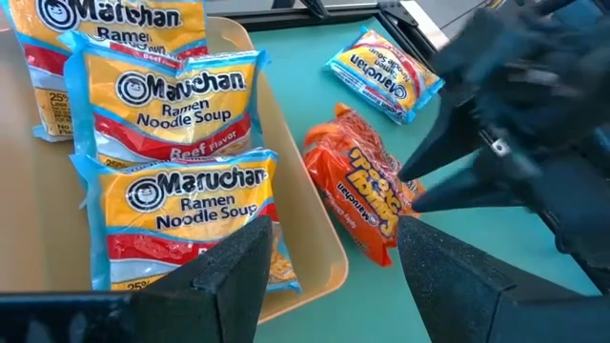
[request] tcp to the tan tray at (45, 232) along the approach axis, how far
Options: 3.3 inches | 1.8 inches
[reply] 3.3 inches
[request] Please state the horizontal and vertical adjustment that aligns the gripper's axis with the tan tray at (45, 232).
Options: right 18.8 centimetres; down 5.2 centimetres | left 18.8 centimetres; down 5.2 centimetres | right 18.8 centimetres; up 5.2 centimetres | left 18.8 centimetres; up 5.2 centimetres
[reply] left 18.8 centimetres; down 5.2 centimetres
